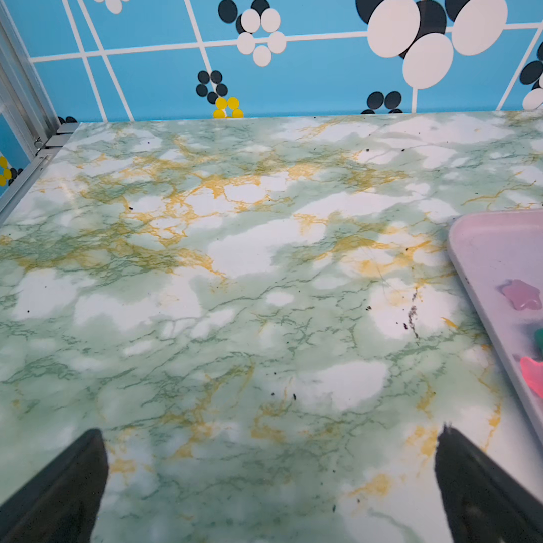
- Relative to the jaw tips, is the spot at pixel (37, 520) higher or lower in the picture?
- Lower.
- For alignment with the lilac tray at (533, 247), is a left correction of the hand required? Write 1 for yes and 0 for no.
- 0
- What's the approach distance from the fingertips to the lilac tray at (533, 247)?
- Approximately 15.8 cm.
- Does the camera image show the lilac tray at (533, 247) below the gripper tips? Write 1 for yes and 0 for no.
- 0.
